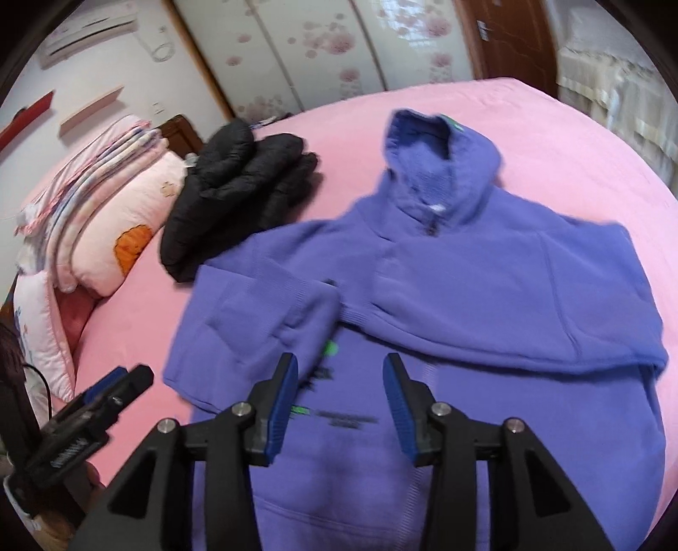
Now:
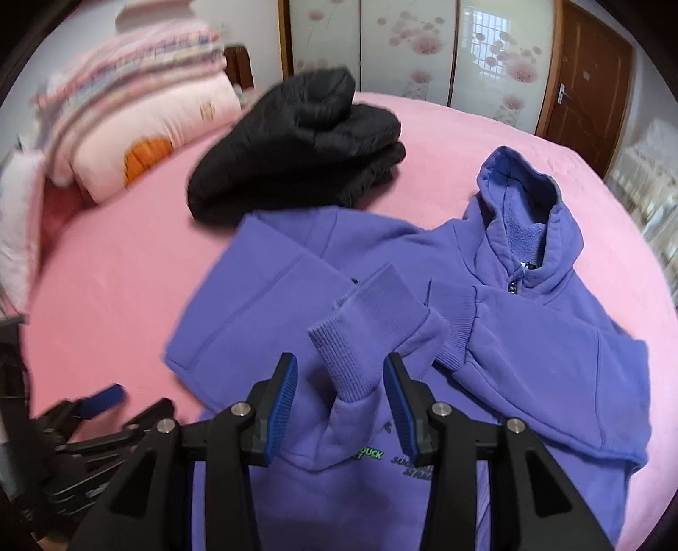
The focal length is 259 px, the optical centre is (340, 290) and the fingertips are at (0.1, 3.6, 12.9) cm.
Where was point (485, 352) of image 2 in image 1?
[388, 300]
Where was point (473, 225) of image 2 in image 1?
[377, 194]
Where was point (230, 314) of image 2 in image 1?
[194, 335]
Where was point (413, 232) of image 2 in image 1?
[324, 225]
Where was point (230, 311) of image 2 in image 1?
[193, 333]
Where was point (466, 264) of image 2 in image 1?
[374, 231]
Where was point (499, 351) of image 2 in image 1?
[404, 294]
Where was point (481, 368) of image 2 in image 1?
[388, 315]
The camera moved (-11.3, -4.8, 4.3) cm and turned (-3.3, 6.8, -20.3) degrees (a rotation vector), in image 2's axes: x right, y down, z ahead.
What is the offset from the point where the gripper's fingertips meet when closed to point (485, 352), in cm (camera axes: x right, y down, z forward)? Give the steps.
In image 1: (388, 300)
Lens distortion: too large to triangulate
Estimated depth ~ 19.3 cm
Right of the camera ~ 12.5 cm
Down from the camera ~ 5.4 cm
From the fingertips = (right, down, depth) - fingertips = (12.5, 5.4, 19.3) - (0.1, 3.6, 12.9) = (12.4, 1.8, 6.4) cm
Would closing now pinch that exact spot? no
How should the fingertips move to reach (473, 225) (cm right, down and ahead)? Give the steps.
In image 1: (377, 194)
Lens distortion: too large to triangulate
Estimated depth ~ 29.4 cm
Right of the camera ~ 17.1 cm
Down from the camera ~ -8.4 cm
From the fingertips = (right, down, depth) - fingertips = (17.1, -8.4, 29.4) - (0.1, 3.6, 12.9) = (17.0, -12.0, 16.5) cm
Would closing now pinch that exact spot? no
